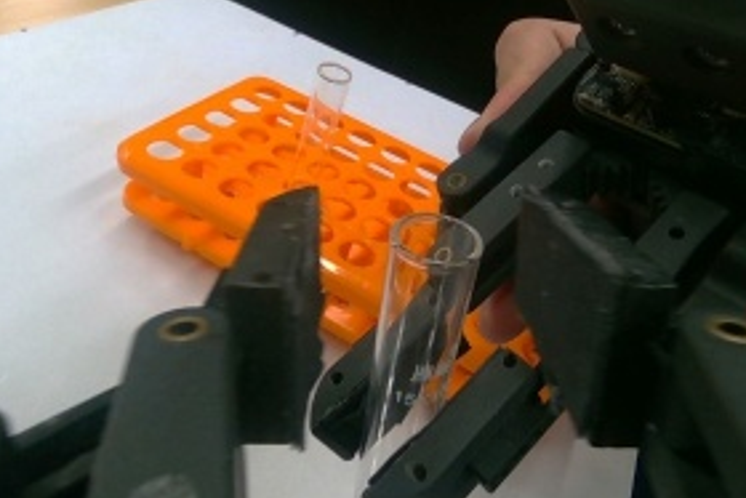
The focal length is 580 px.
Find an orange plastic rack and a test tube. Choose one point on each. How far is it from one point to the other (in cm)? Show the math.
Orange plastic rack: pixel (206, 163), depth: about 28.8 cm
Test tube: pixel (435, 241), depth: about 9.6 cm
Offset across the image: about 9.5 cm
Depth offset = 28.8 - 9.6 = 19.2 cm
Total distance = sqrt(offset across the image^2 + depth offset^2) = sqrt(9.5^2 + 19.2^2) = 21.4 cm
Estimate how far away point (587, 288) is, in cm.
7.6
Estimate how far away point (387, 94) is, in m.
0.490
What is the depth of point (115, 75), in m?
0.419
